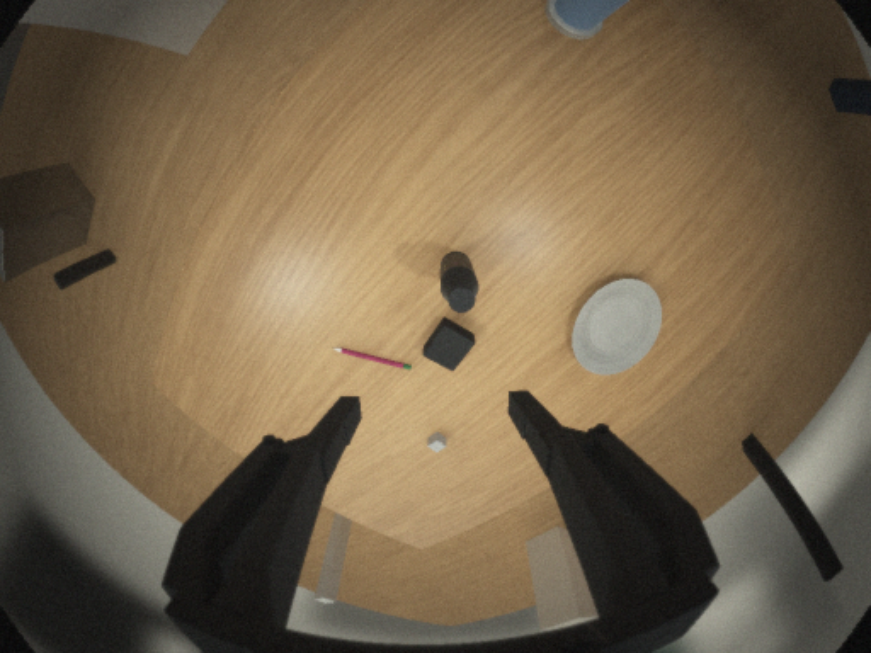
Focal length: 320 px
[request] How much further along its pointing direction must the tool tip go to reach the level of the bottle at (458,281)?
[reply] 23.6 centimetres
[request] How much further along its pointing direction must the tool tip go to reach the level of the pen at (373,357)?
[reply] 39.9 centimetres
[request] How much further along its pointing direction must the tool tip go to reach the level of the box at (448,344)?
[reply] 35.8 centimetres
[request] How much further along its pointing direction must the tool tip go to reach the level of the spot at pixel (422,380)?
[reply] 42.0 centimetres
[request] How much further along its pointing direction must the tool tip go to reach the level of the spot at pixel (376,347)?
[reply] 40.2 centimetres
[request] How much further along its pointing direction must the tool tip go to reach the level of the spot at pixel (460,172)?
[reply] 31.2 centimetres
